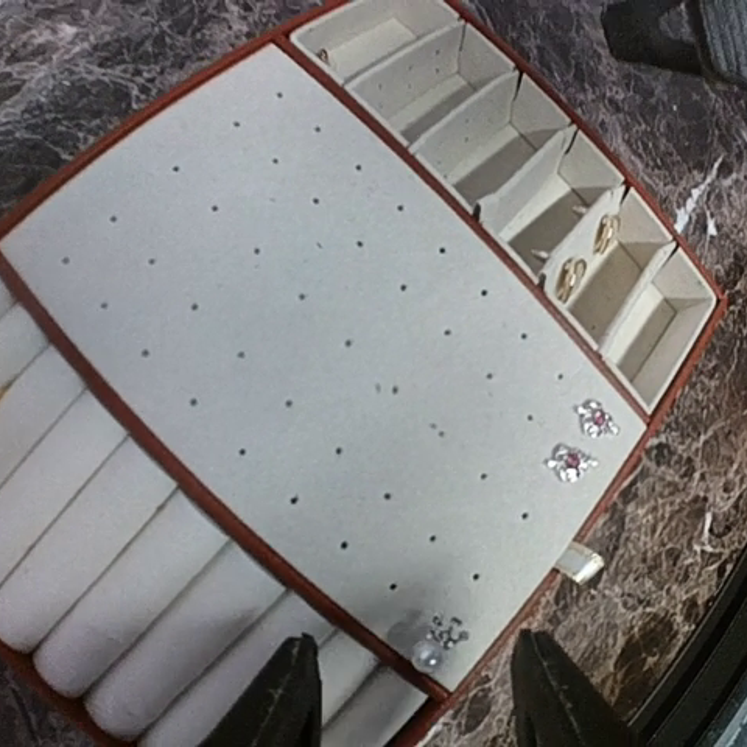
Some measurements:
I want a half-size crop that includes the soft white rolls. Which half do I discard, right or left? right
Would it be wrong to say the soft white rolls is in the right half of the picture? yes
